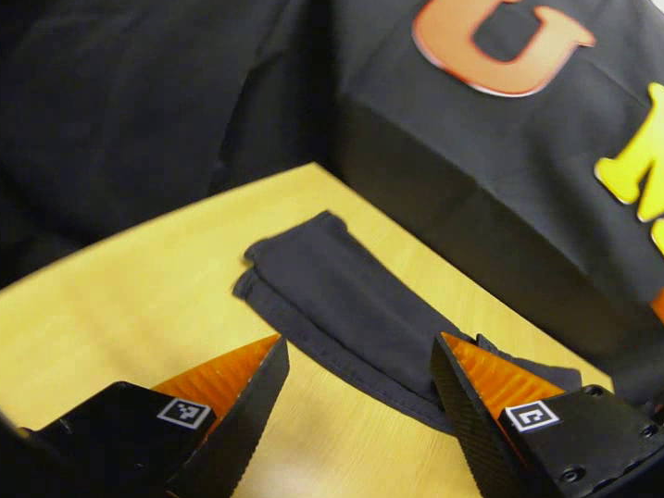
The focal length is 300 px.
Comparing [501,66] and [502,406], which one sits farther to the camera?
[501,66]

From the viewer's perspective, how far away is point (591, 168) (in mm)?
330

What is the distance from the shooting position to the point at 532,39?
269mm

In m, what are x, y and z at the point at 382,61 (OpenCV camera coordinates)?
(0.074, -0.346, 0.388)

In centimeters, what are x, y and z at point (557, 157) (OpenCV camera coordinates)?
(35.9, -16.1, 35.4)

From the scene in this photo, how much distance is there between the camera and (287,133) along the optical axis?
1.785 feet

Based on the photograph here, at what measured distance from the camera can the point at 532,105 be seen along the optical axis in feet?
1.10

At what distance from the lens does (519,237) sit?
443 mm

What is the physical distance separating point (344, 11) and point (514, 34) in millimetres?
297

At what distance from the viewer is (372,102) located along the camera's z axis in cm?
43.6

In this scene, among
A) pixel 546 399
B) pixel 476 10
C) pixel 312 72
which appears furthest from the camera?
pixel 312 72

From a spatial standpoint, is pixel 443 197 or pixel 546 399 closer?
pixel 546 399

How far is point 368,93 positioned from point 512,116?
24.5cm

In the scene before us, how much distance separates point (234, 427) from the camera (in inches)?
2.95

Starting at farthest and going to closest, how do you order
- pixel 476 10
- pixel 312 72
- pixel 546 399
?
pixel 312 72 → pixel 476 10 → pixel 546 399

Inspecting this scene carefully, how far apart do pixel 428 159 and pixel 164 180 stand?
590 mm

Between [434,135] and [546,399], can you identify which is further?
[434,135]

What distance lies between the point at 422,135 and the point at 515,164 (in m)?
0.17

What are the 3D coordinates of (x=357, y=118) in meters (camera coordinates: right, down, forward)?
(0.039, -0.255, 0.467)

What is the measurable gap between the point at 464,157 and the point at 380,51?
0.819 feet

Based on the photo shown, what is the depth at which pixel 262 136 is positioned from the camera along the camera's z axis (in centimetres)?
57.1

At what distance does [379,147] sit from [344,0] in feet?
1.09

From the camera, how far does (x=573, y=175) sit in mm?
350
